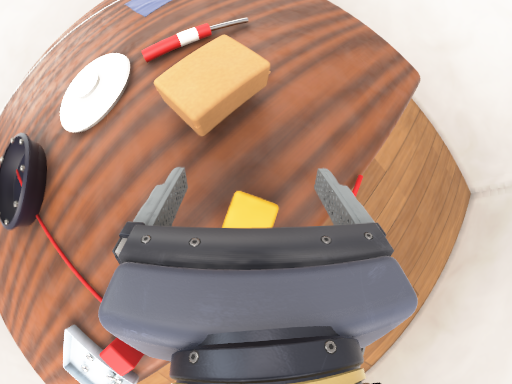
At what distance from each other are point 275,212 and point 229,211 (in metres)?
0.05

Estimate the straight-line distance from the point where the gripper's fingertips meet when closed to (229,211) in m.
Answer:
0.06

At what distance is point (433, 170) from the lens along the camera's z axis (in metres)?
1.12

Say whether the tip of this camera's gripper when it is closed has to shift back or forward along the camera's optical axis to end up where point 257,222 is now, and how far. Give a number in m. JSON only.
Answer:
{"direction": "forward", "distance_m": 0.038}

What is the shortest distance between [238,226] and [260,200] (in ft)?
0.12

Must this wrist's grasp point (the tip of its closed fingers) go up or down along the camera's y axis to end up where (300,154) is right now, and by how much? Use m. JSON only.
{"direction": "up", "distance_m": 0.040}

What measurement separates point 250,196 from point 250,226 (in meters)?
0.03

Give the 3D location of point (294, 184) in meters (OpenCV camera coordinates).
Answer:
(0.051, -0.010, 0.260)

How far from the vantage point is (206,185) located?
253 millimetres

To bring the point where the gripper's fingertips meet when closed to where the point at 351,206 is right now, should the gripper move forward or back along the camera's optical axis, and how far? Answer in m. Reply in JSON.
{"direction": "back", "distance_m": 0.050}

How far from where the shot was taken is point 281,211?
25.4 centimetres

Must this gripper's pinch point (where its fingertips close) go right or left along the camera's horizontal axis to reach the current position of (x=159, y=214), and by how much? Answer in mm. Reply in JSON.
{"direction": "left", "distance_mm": 52}

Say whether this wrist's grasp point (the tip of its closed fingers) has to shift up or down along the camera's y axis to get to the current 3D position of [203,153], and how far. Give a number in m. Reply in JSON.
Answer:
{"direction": "up", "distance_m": 0.040}

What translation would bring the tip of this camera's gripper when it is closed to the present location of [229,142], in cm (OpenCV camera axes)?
(-3.3, -5.5, 9.9)

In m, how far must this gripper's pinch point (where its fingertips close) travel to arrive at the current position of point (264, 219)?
0.06

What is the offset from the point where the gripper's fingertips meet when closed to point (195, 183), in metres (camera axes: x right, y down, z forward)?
(-0.076, 0.001, 0.089)

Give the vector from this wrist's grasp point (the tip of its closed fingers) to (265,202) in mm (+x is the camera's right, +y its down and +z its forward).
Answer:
(13, 23, 41)

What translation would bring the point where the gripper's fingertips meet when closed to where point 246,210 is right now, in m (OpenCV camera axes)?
(-0.006, 0.031, 0.039)

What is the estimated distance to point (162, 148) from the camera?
25.5cm

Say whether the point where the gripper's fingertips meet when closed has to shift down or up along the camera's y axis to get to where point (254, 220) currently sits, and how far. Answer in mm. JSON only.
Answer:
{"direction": "down", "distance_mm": 41}
